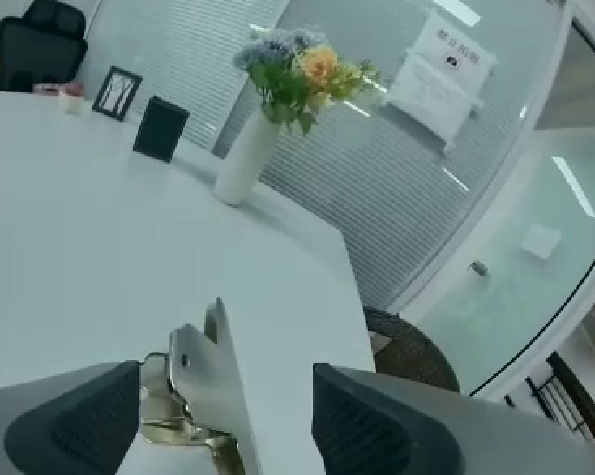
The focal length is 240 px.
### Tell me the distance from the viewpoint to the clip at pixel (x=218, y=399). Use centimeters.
10.7 cm

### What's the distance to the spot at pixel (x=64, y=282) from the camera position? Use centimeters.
12.0 cm

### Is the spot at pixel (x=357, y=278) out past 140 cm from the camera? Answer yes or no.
no

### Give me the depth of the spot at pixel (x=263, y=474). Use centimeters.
11.0 cm

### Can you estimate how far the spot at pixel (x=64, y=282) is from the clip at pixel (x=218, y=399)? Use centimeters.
13.7 cm

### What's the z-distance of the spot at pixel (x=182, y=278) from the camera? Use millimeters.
211 mm

